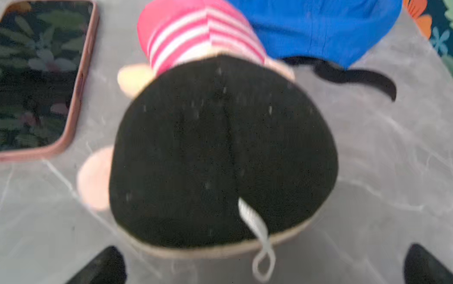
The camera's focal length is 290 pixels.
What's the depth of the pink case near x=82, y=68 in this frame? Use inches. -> The z-distance from the camera to the pink case near x=82, y=68 is 9.5 inches.
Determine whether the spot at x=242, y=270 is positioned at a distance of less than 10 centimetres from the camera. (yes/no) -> No
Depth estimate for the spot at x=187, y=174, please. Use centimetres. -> From the lens, the spot at x=187, y=174 is about 11.6 centimetres away.
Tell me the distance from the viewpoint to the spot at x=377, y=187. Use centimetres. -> The range from the camera to the spot at x=377, y=187 is 20.4 centimetres.
